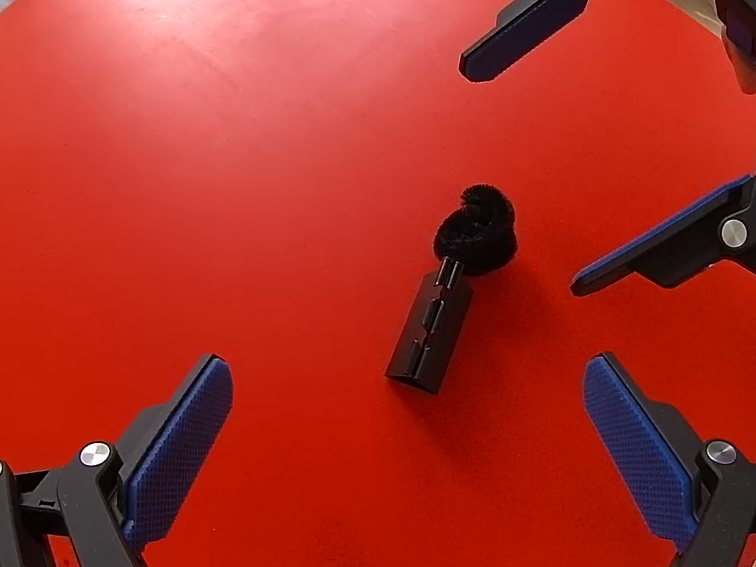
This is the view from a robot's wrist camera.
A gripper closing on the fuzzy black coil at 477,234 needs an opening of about 2.7 cm.
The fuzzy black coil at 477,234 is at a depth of 15.3 cm.
